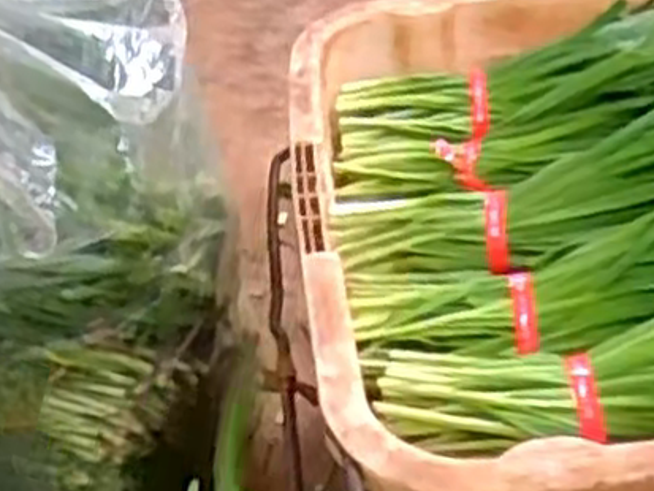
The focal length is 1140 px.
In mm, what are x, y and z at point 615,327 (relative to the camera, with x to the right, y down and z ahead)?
(160, 45, 642)

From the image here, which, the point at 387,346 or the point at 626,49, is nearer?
the point at 387,346

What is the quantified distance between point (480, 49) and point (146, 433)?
0.38 meters

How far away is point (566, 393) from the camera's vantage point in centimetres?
58.6

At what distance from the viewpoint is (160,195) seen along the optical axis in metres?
0.77

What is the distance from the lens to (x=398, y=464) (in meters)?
0.54

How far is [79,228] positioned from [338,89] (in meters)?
0.23

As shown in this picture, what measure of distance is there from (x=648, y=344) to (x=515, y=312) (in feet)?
0.31

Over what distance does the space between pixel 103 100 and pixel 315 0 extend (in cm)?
88.2

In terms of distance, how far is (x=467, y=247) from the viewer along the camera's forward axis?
0.70m

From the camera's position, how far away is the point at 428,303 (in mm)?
678

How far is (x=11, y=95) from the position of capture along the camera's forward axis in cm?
77.6

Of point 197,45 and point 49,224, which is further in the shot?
point 197,45

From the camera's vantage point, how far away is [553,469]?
52.7 cm

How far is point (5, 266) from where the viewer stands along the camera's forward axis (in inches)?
28.89

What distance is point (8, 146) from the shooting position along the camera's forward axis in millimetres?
745

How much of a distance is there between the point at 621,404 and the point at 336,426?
14.2 centimetres

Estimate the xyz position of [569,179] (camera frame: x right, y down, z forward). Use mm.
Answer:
(148, -41, 704)

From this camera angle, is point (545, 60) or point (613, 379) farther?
point (545, 60)

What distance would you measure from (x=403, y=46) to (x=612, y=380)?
364mm

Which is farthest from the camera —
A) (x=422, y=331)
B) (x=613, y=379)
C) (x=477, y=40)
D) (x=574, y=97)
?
(x=477, y=40)

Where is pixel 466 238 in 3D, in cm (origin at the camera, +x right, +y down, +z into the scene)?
(8.5, -0.5, 70.6)

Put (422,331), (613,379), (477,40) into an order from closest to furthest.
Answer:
(613,379) → (422,331) → (477,40)
